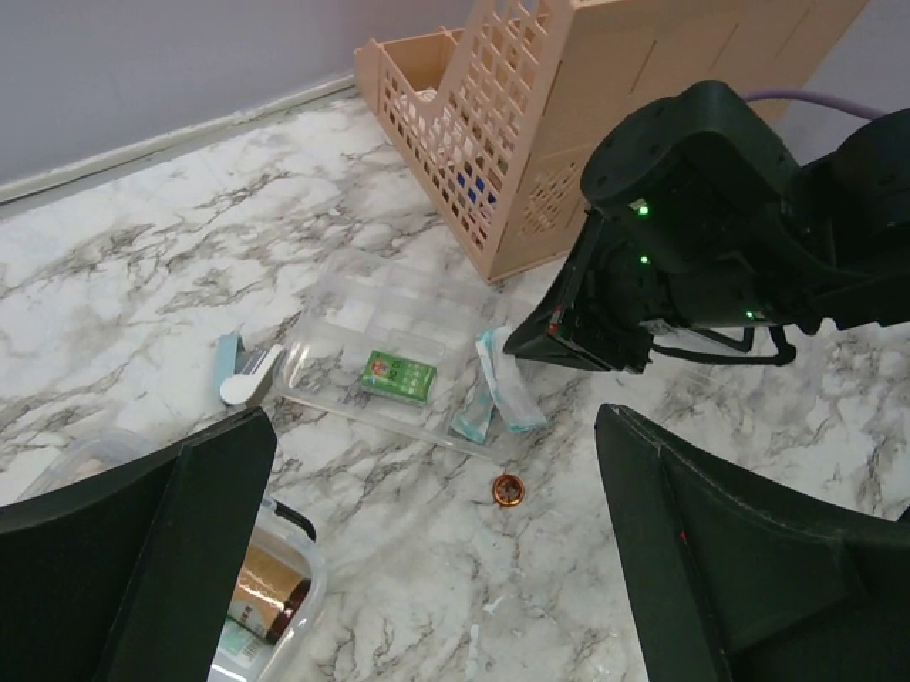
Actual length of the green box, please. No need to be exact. Around 6 cm.
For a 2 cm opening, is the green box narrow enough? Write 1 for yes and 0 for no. 0
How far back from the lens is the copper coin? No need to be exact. Around 45 cm.
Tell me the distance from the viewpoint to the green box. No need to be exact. Around 46 cm.
